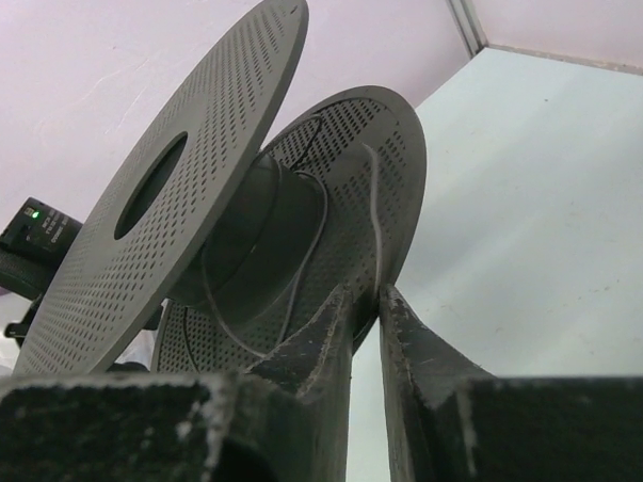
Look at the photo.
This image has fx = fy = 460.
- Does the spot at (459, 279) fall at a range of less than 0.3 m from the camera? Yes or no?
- no
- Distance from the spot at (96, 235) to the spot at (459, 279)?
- 0.398 m
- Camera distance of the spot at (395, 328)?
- 0.101 m
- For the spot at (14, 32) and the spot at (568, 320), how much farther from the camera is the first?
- 0.197 m
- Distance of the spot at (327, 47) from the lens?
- 0.769 m
